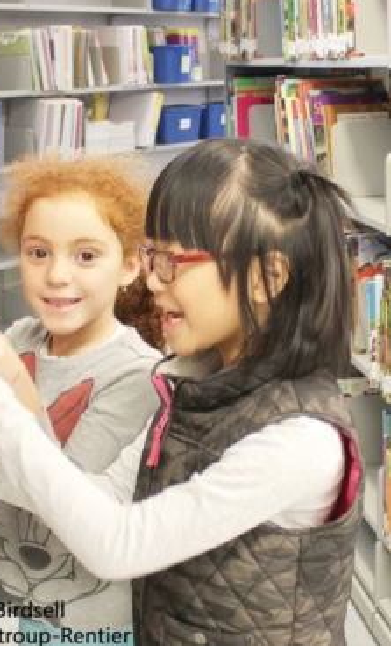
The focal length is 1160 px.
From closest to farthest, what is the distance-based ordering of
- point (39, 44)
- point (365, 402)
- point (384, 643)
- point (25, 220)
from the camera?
1. point (25, 220)
2. point (384, 643)
3. point (365, 402)
4. point (39, 44)

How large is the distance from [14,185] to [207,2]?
6134 mm

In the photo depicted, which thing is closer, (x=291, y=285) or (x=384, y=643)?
(x=291, y=285)

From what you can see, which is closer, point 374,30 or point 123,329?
point 123,329

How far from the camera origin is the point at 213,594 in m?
1.29

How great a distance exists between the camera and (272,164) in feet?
4.12

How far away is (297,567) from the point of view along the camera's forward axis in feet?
4.19

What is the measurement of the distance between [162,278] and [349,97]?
2.54 m

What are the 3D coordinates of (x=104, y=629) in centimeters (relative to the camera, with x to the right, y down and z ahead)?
(-12, 41, 155)

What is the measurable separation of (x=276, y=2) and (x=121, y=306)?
306 cm

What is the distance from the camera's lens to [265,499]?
117cm

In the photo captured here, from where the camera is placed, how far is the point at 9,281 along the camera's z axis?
20.3 ft

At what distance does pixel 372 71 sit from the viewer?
4.13 metres

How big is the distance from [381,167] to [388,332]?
0.84m

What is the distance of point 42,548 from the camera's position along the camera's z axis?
1.55 m

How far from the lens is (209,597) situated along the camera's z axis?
4.25 feet

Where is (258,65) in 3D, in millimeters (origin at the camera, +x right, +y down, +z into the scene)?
(258, -1049, 4724)

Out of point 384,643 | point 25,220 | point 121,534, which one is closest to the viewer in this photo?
point 121,534

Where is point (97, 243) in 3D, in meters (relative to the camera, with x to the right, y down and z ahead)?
(-0.13, -0.10, 1.48)

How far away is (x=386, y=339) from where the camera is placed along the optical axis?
113 inches

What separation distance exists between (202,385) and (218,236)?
0.57 feet

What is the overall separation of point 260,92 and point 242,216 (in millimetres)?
3557

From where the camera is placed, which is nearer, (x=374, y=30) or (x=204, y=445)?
(x=204, y=445)
